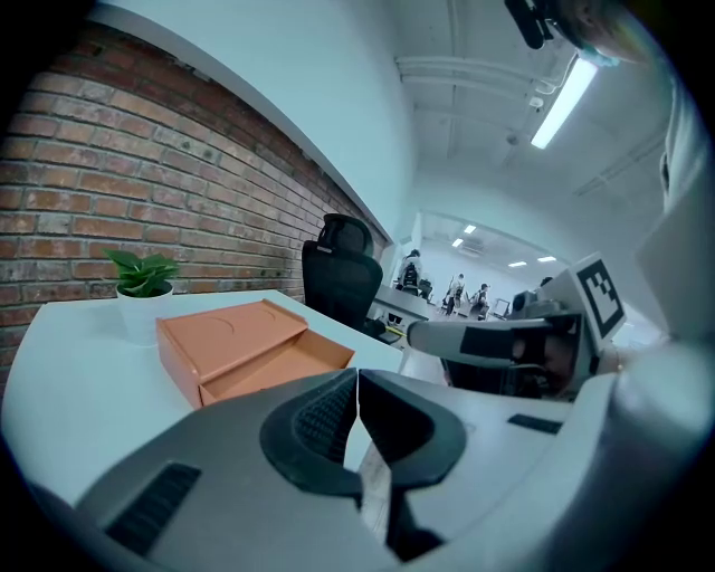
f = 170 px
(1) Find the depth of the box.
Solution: 8.4 in
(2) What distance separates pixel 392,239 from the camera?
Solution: 97.5 in
